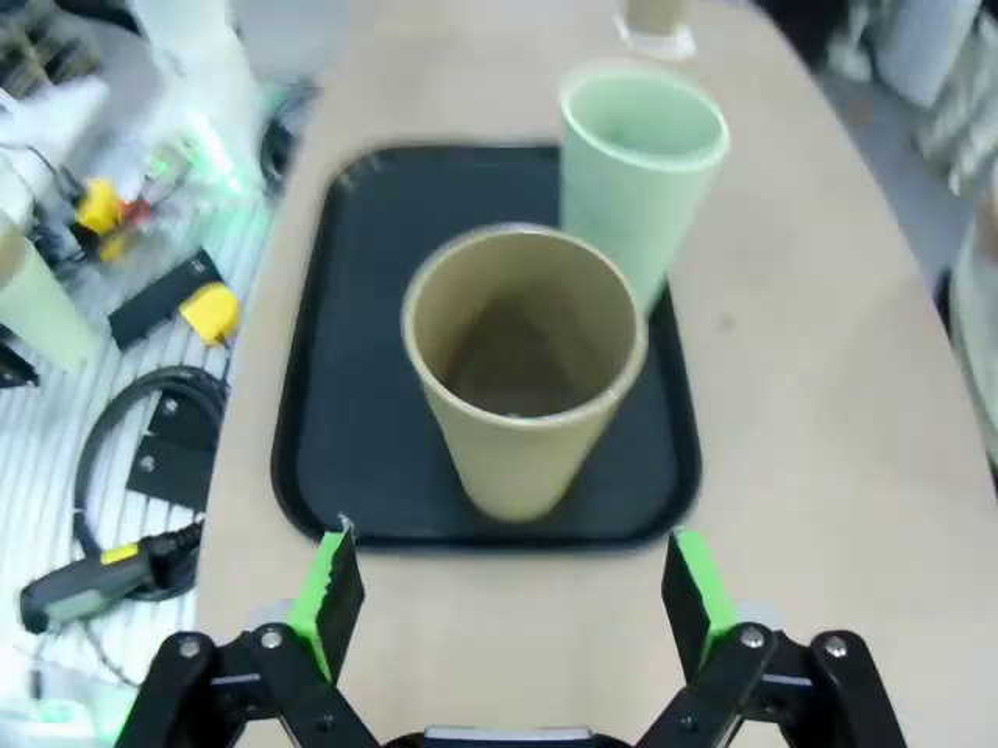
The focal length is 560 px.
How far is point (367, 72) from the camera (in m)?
0.540
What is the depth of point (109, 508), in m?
0.456
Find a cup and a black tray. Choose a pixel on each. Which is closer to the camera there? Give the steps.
Cup: pixel (524, 331), depth ≈ 27.6 cm
Black tray: pixel (359, 443), depth ≈ 34.6 cm
Comparison: 27.6 < 34.6
Closer to the camera: cup
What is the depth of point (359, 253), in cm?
41.8
